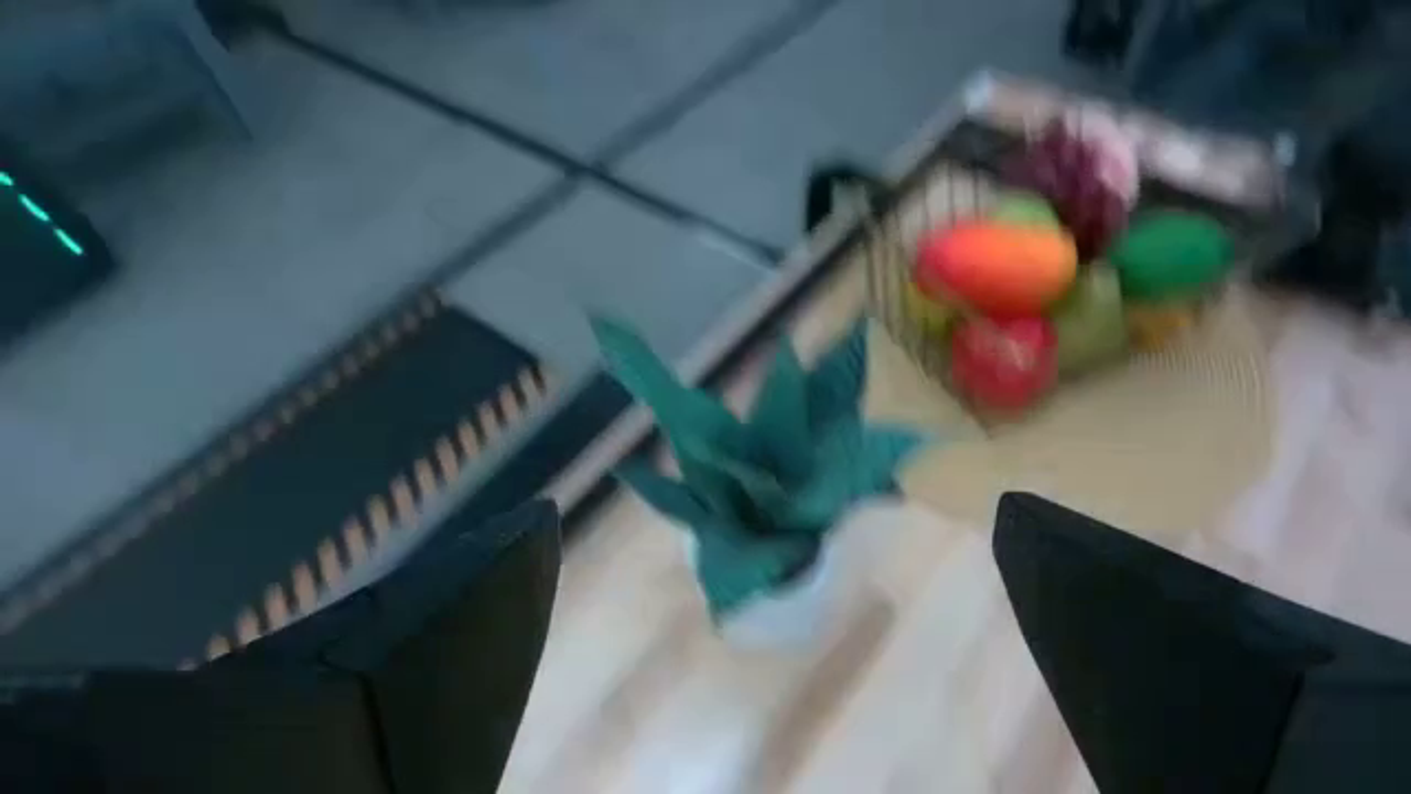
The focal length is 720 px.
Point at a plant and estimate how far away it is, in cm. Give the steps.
Pixel: (801, 488)
Edges: (626, 484), (865, 365)
Size in the image = √((865 − 626)² + (484 − 365)²) = 267 px
Physical size ≈ 13.9 cm
Depth = focal length × physical size ÷ size in the image = 720 × 13.9 ÷ 267 = 37.5 cm
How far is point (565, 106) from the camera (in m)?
2.733
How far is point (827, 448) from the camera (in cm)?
37.6
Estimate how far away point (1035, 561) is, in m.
0.094
